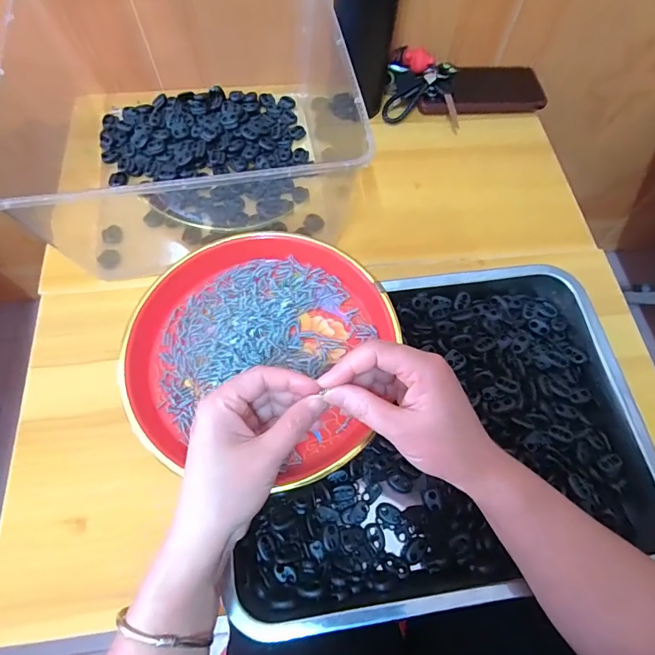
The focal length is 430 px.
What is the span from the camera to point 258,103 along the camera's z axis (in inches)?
23.29

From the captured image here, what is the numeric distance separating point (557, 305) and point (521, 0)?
1.431ft

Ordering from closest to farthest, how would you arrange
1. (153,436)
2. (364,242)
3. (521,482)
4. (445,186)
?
(521,482), (153,436), (364,242), (445,186)

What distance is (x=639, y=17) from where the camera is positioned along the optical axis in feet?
2.082

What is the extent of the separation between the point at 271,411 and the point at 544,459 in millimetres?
229

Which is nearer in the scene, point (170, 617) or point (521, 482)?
point (170, 617)

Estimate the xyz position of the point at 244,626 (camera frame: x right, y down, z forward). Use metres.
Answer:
(-0.057, 0.206, 0.298)

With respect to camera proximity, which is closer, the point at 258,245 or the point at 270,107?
the point at 258,245

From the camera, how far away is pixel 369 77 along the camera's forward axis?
1.763ft

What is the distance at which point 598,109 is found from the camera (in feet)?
2.455

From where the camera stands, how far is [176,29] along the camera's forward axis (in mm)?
554

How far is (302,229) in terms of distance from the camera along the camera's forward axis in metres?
0.489

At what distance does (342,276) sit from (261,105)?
13.00 inches

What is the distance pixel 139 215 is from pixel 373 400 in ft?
1.213

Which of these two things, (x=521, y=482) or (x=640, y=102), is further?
(x=640, y=102)

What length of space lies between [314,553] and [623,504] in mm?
262

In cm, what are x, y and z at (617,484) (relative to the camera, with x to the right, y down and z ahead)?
(24.4, 13.2, 36.6)

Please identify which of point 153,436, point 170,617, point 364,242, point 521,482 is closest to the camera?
point 170,617

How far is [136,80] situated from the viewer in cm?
60.1

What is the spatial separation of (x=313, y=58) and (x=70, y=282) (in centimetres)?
40.7

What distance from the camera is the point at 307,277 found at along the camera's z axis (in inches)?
16.04

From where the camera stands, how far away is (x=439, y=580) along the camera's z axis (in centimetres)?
33.3

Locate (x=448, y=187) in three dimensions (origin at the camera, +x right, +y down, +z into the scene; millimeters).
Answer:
(153, -176, 545)
